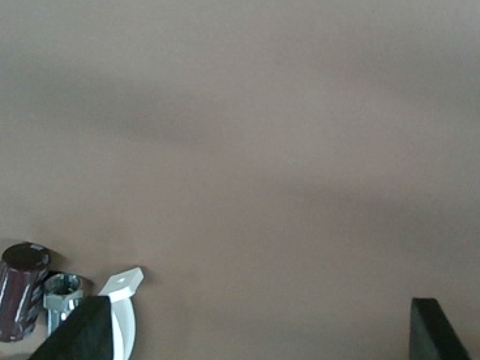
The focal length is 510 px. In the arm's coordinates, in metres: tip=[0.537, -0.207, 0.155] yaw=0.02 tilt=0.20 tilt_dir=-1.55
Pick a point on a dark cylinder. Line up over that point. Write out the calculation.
Dark cylinder: pixel (18, 291)
Going straight down, the gripper lands at: (275, 159)
Offset right in the image ≈ -0.168 m
Offset up in the image ≈ -0.080 m
Image right, in the arm's axes = (cos(yaw), sin(yaw)) = (cos(0.02), sin(0.02)) = (1.000, 0.020)
Image up, in the arm's axes = (-sin(yaw), cos(yaw)) = (-0.020, 1.000)
Move = offset right × image right + offset up × image up = -0.168 × (1.000, 0.020) + (-0.080) × (-0.020, 1.000) = (-0.166, -0.083) m
Goal = tip + move = (0.537, -0.207) + (-0.166, -0.083) = (0.371, -0.290) m
Distance to move = √((-0.166)² + (-0.083)²) = 0.186 m
Lined up before moving (within 0.02 m)? 0.186 ≥ 0.02, so no
